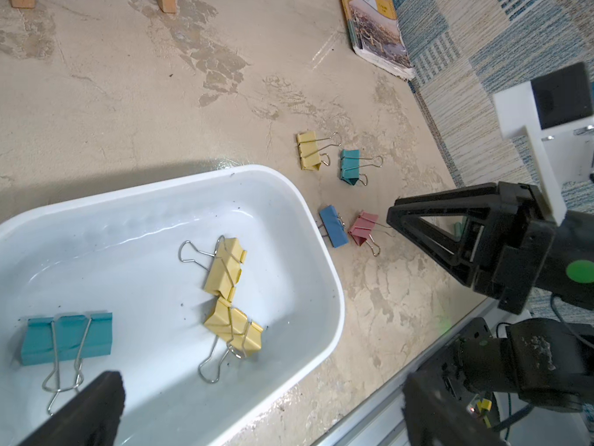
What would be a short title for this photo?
Colourful binder clips and a white tray
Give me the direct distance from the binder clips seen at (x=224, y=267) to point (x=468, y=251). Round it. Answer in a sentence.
The distance separating the binder clips seen at (x=224, y=267) and point (x=468, y=251) is roughly 8 inches.
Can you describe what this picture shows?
A white tray holding yellow and teal binder clips sits on a worn beige surface, with smaller colourful clips beside it and a black robotic gripper on the right.
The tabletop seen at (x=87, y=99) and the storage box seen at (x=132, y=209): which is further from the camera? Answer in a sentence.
Comparing the storage box seen at (x=132, y=209) and the tabletop seen at (x=87, y=99), the more distant object is the tabletop.
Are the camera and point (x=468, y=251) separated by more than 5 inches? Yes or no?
Yes
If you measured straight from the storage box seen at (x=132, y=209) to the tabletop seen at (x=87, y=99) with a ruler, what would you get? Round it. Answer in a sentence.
In the real scene, the storage box seen at (x=132, y=209) and the tabletop seen at (x=87, y=99) are separated by 6 inches, point to point.
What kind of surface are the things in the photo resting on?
They are on a worn beige surface with patchy brown and grey marks.
